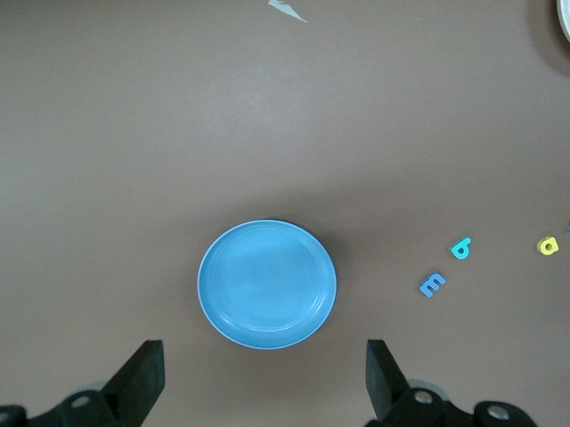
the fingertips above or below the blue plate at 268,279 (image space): below
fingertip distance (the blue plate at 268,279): 34.7 centimeters
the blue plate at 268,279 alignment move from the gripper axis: left 1.9 centimeters, down 6.0 centimeters
